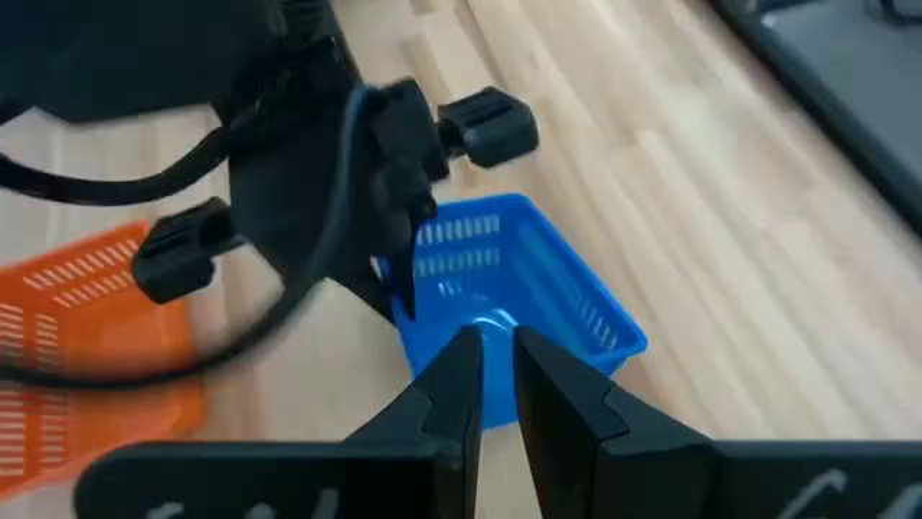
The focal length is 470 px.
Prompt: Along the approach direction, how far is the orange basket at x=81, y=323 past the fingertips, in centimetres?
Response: 21.9 cm.

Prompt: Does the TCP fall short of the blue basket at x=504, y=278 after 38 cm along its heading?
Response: Nope.

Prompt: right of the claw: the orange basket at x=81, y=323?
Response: Nope.

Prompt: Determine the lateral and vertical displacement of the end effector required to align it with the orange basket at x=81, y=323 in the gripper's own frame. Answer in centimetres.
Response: You'd move 30.0 cm left and 11.2 cm down.

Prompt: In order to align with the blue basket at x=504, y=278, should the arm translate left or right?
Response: Looks like right.

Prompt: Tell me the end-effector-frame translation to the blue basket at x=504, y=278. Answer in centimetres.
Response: Shift 2.3 cm right, 7.6 cm down and 22.2 cm forward.

